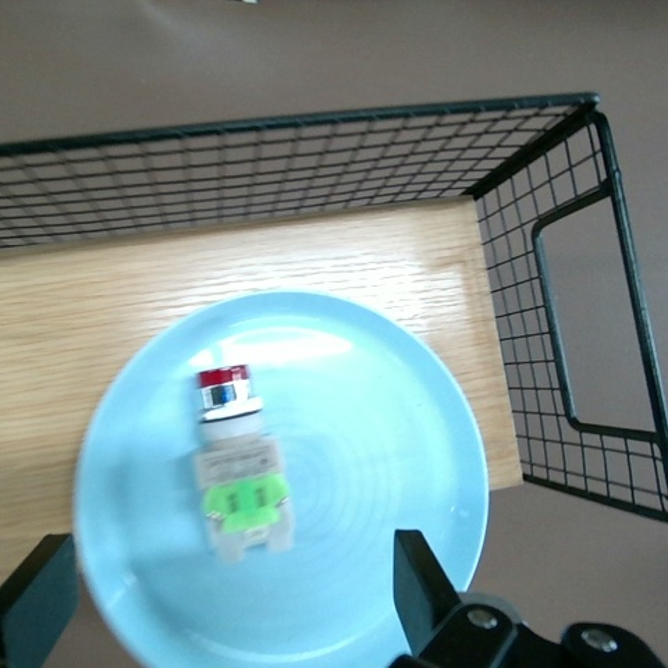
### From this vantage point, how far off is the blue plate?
approx. 26.9cm

